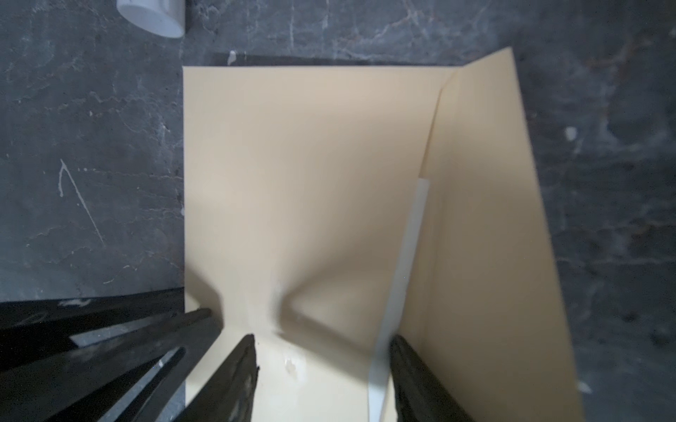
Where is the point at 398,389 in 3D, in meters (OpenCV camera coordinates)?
(0.026, 0.058, 0.083)

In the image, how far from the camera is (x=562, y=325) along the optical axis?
0.248 feet

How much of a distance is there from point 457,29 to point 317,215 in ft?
0.26

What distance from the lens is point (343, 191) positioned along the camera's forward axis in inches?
3.71

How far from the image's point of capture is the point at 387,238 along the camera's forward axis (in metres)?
0.09

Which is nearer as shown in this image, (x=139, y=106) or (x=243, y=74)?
(x=243, y=74)

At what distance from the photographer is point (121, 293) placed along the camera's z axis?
0.509 ft

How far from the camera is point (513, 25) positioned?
75mm

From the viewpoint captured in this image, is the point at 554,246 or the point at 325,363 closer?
the point at 554,246

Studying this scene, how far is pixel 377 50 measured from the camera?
89 millimetres

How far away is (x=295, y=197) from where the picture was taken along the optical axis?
0.331ft

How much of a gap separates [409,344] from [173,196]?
134 mm

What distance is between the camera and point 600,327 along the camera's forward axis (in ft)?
0.24

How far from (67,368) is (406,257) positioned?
0.392 feet

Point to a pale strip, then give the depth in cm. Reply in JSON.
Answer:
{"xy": [406, 256], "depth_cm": 8.9}

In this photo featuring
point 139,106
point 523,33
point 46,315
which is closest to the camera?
point 523,33

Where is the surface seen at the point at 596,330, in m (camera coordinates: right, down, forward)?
(0.086, 0.035, 0.075)

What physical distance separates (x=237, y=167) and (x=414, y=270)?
0.09 meters
